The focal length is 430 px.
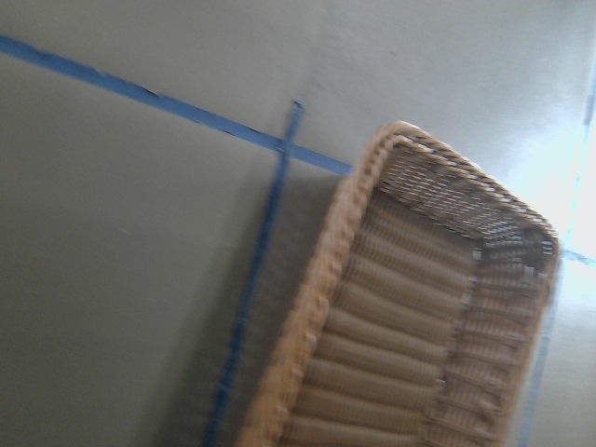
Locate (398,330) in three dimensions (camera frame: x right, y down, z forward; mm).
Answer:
(87, 91, 379)

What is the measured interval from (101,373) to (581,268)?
1.803 feet

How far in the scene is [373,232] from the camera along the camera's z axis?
0.36m

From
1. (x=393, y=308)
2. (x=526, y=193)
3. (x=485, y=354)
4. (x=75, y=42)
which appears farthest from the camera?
(x=526, y=193)

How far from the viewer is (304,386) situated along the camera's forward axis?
327 mm

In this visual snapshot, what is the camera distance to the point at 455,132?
16.31 inches

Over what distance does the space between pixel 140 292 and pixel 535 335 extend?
1.099 feet

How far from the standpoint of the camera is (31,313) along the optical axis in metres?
0.25

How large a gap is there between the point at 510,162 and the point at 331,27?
0.25 m

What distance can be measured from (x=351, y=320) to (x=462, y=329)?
0.14 meters

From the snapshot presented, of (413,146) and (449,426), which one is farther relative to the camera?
(449,426)

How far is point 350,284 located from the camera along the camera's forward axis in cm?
34.7

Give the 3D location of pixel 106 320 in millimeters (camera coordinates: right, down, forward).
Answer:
(-118, 58, 267)

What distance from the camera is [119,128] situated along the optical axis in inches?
10.44

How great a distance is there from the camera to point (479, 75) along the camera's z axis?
42.8 centimetres

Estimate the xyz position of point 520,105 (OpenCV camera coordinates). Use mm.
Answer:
(237, -129, 462)

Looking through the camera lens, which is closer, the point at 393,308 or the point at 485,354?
the point at 393,308

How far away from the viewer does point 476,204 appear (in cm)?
35.9

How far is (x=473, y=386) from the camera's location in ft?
1.30

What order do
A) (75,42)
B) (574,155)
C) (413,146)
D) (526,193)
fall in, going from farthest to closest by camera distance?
(574,155)
(526,193)
(413,146)
(75,42)

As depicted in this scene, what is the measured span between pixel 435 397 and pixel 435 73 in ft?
0.99

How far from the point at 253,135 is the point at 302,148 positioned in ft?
0.13

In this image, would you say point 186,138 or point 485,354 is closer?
point 186,138
